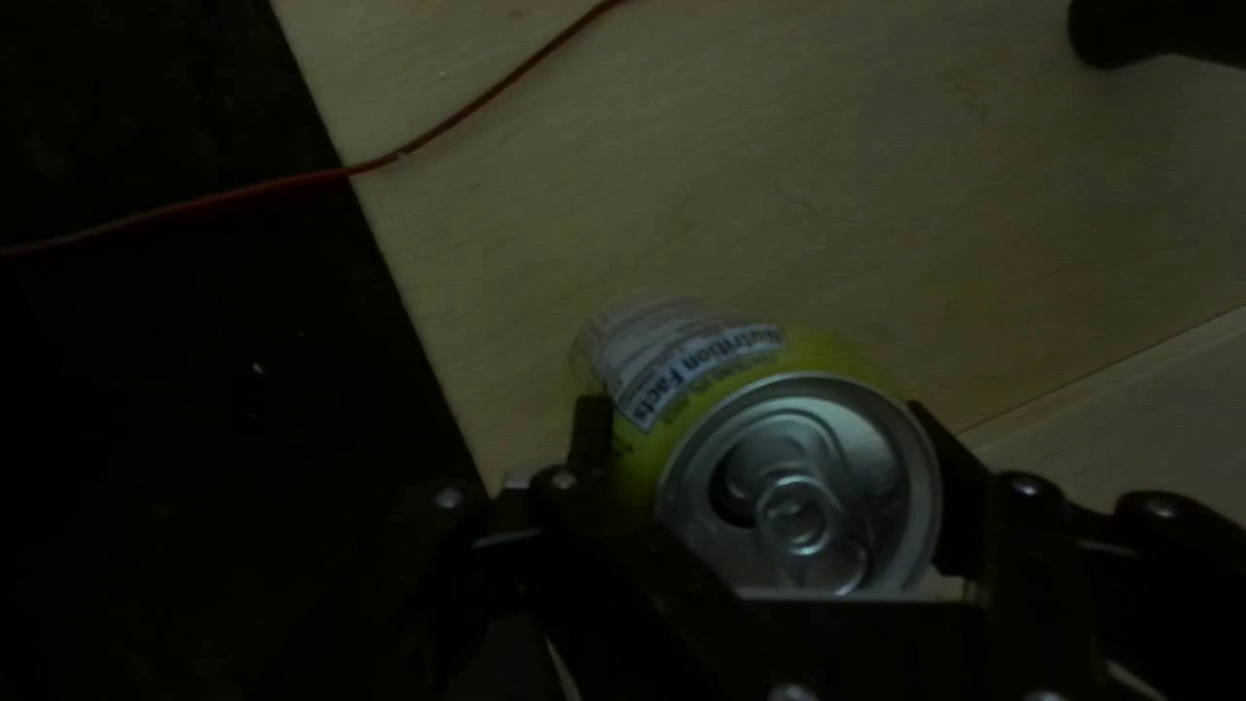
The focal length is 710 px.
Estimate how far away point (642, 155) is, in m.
0.278
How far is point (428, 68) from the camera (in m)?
0.253
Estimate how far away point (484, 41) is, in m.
0.254
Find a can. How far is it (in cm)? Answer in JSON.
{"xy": [776, 461], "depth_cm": 14.2}
